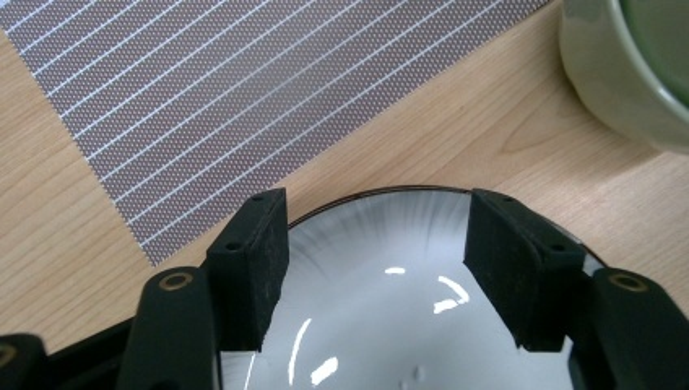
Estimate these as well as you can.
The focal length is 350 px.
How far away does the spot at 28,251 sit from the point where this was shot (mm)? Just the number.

179

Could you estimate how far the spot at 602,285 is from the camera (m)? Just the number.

0.064

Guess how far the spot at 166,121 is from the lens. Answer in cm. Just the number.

17.5

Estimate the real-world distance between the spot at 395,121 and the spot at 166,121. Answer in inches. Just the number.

4.5

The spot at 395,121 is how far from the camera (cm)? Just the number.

16.8

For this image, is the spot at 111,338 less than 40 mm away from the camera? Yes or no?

no

